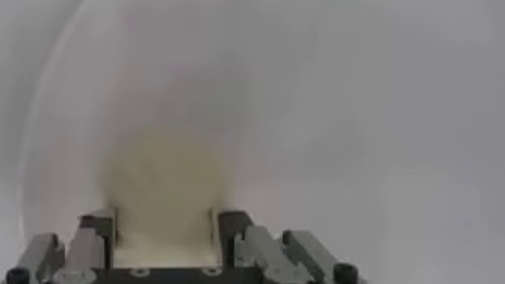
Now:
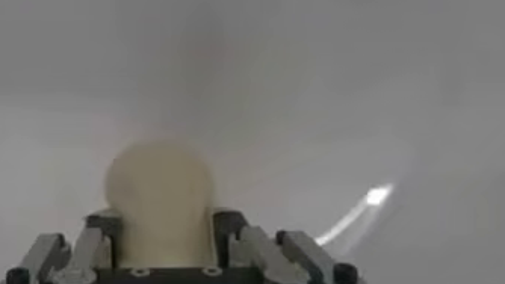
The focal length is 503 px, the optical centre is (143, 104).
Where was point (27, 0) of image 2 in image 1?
[205, 145]
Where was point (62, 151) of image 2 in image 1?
out of view
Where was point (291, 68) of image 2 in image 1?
[469, 221]
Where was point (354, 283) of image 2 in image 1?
on the gripper
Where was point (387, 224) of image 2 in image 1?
out of view
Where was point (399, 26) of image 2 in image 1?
out of view
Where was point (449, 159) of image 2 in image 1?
out of view
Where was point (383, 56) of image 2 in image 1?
out of view
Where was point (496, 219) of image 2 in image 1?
out of view
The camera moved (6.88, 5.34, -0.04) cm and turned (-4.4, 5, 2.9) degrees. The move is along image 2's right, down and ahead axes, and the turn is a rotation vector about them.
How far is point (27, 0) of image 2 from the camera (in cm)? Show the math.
Same point in image 1: (205, 145)
Lens distortion: small
Without the rotation = (205, 145) rotated by (4.4, -5, -2.9) degrees = (162, 104)
Parallax in x = 162 − 27 = 135 px
Pixels from centre = 162 − 143 = 19 px
Depth = (focal length × move right − pixels from centre × move ahead) ÷ parallax = (503 × 6.88 − 19 × (-0.04)) ÷ 135 = (3460.64 − (-0.76)) ÷ 135 = 3461.4 ÷ 135 = 25.6 cm
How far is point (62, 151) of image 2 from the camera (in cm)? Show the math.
Same point in image 1: out of view, so can't triangulate
Depth by eye ≈ 27.1 cm
